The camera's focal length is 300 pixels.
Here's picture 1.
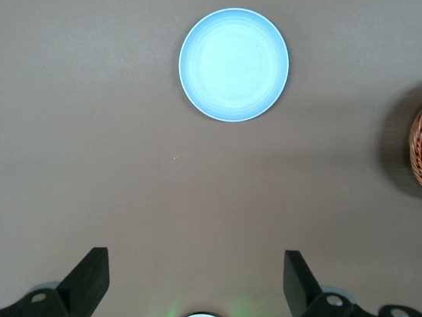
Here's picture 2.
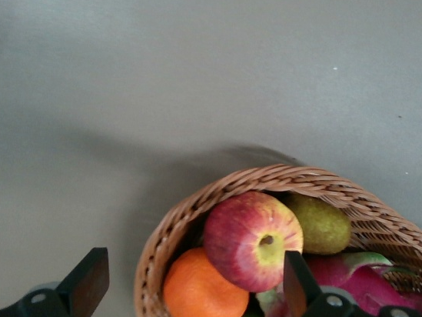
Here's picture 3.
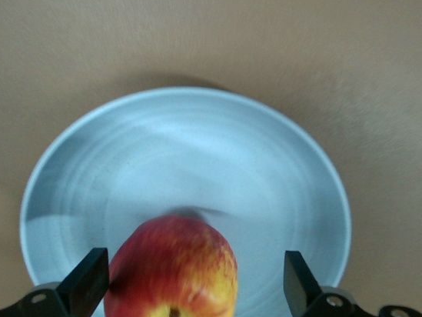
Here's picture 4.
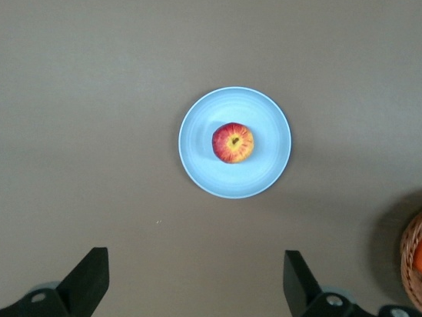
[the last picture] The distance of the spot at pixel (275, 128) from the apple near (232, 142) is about 3.9 inches.
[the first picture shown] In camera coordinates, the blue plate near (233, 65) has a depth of 21.7 inches.
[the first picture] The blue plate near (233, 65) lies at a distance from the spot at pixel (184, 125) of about 5.9 inches.
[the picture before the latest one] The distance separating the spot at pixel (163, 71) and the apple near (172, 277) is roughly 4.4 inches.
